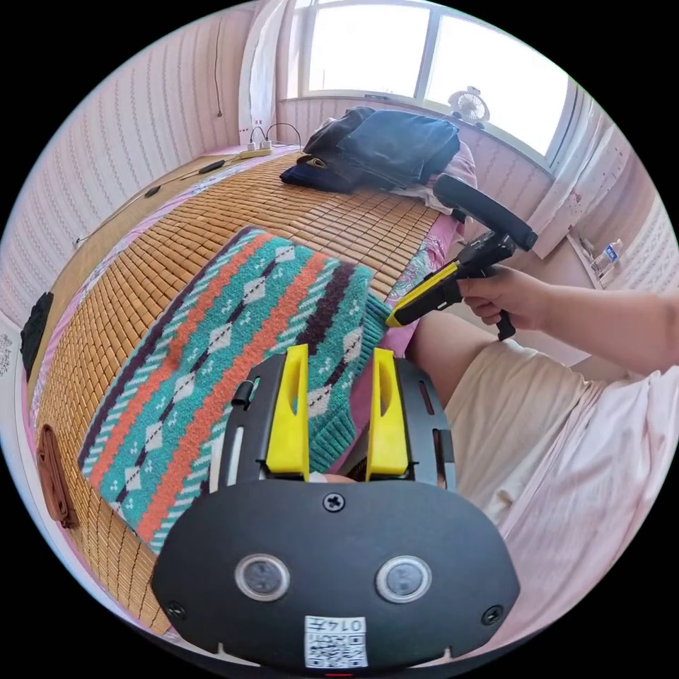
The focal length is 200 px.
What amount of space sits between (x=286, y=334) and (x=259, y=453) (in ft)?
0.577

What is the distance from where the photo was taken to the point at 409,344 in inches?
13.33

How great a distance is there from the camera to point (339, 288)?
0.247 meters

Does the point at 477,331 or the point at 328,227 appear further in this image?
the point at 328,227

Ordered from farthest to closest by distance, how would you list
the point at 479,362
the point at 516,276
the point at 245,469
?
the point at 479,362 → the point at 516,276 → the point at 245,469

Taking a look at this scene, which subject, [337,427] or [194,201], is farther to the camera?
[194,201]

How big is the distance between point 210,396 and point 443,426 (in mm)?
218

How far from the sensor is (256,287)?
233 millimetres

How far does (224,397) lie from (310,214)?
0.422 metres

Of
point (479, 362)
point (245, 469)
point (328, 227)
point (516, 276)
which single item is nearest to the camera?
point (245, 469)

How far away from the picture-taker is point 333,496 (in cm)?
4.7

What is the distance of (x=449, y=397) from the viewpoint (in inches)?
9.88

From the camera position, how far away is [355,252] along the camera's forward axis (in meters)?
0.352

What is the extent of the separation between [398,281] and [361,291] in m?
0.131

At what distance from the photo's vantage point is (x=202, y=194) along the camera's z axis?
1.563 feet

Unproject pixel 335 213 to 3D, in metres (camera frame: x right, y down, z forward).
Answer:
(-0.018, -0.311, 0.411)

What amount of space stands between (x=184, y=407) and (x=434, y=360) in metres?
0.339

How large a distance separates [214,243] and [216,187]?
17.05 inches

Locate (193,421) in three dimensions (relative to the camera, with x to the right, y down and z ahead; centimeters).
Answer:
(-16.2, 8.2, 17.0)

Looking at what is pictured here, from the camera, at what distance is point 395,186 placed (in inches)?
18.04

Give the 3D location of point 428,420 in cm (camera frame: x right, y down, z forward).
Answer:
(3.6, 3.1, 7.5)

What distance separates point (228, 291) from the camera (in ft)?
0.730

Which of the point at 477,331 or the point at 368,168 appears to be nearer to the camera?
the point at 477,331
